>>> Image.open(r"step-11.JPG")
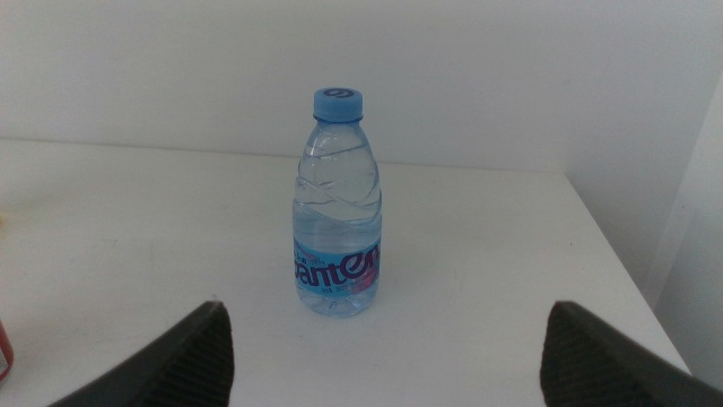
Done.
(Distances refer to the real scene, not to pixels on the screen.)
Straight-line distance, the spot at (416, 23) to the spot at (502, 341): 14.2 inches.
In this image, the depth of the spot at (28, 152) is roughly 25.1 inches.
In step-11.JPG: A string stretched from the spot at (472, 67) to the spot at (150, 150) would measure 16.2 inches.
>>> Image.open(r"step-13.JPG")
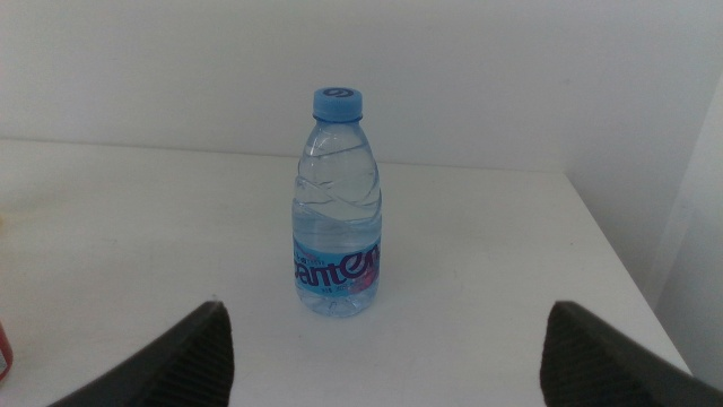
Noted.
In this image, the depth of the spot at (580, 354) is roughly 3.9 inches.
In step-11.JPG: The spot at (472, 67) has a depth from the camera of 23.0 inches.
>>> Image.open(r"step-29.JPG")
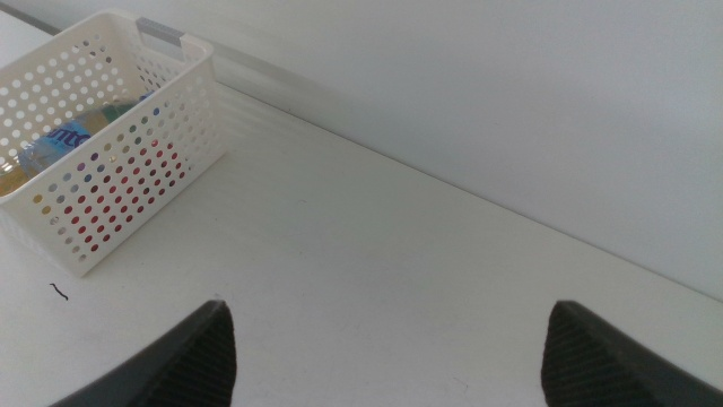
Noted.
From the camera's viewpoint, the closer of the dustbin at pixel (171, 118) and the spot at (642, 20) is the spot at (642, 20).
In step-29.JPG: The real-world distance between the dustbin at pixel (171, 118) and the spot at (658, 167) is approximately 18.7 inches.
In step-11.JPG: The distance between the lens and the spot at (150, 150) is 25.7 inches.
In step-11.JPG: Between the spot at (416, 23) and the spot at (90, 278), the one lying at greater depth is the spot at (416, 23).
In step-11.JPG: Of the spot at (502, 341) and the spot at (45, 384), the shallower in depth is the spot at (45, 384).
